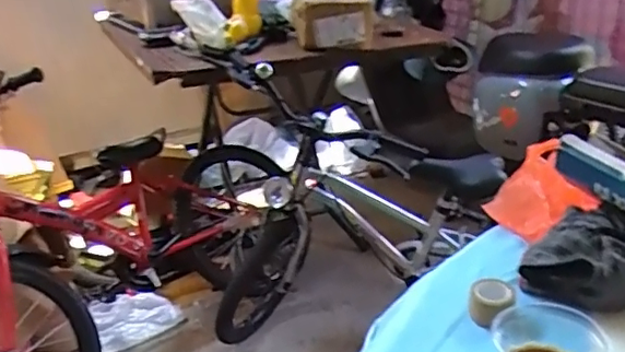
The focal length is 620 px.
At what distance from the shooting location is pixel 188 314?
77.06 inches

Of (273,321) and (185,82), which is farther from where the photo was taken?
(273,321)

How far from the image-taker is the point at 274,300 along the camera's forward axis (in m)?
1.893

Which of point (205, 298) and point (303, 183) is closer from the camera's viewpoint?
point (303, 183)

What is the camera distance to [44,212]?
5.349ft

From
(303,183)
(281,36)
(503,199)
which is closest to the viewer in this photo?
(503,199)

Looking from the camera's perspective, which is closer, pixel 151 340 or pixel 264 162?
pixel 151 340

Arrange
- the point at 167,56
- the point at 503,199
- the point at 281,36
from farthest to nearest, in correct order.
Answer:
the point at 281,36 → the point at 167,56 → the point at 503,199

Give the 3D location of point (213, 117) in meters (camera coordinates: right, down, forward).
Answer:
(-0.379, -0.224, 2.388)

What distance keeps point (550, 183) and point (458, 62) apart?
2070 mm

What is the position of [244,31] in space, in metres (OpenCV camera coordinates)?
(-0.205, -0.435, 1.871)

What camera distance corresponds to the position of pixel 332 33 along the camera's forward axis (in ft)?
5.704

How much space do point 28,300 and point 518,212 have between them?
4.334 ft

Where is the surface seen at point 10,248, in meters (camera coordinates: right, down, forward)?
(-0.757, 0.182, 1.562)

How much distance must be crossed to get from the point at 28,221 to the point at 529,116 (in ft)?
5.342

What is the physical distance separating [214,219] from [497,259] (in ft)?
4.921

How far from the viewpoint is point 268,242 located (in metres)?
1.785

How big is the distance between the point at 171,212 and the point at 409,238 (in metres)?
0.806

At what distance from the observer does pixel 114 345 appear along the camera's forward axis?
187.3 cm

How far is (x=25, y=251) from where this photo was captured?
1601 millimetres

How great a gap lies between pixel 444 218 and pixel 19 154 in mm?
1426

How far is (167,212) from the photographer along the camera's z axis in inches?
81.00

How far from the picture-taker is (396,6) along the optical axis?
2688 mm
